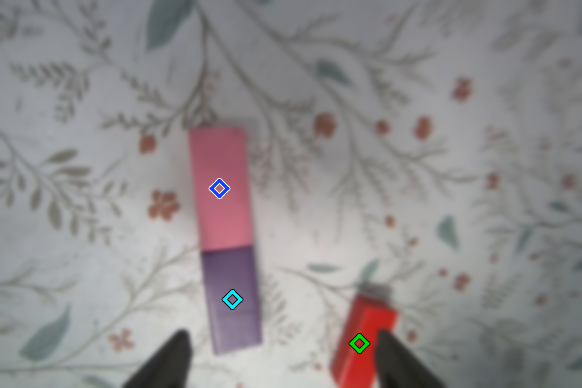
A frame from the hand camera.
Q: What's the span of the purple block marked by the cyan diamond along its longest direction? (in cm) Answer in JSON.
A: {"value_cm": 6}
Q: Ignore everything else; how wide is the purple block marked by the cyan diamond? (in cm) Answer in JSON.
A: {"value_cm": 3}
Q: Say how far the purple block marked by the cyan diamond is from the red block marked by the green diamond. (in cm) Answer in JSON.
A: {"value_cm": 9}
